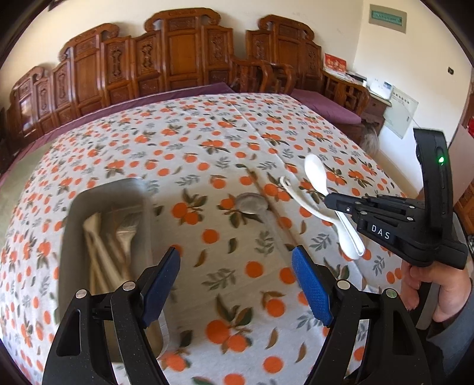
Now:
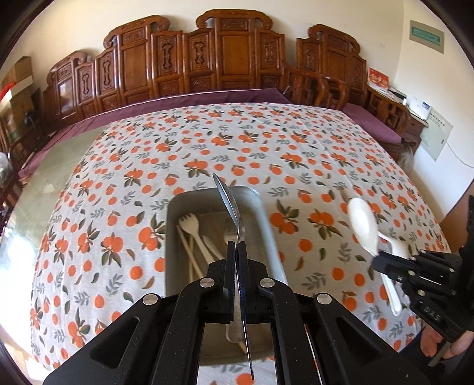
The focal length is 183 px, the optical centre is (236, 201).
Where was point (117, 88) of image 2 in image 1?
[71, 100]
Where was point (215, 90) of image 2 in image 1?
[163, 92]
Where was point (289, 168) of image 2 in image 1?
[206, 154]
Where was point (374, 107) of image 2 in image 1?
[330, 91]
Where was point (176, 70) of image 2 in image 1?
[125, 75]
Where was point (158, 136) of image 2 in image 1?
[91, 143]
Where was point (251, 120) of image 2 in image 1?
[180, 114]
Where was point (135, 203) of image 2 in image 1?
[62, 209]
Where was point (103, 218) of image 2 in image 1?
[40, 226]
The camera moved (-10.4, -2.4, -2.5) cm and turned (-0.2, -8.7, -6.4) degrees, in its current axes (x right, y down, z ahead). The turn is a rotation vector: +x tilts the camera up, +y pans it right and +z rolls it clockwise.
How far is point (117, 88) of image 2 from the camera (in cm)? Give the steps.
Same point in image 1: (71, 100)
Lens distortion: too large to triangulate
Estimated depth ≈ 91.3 cm
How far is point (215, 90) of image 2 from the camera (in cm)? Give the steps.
Same point in image 1: (163, 92)
Lens distortion: too large to triangulate
Estimated depth ≈ 107.8 cm
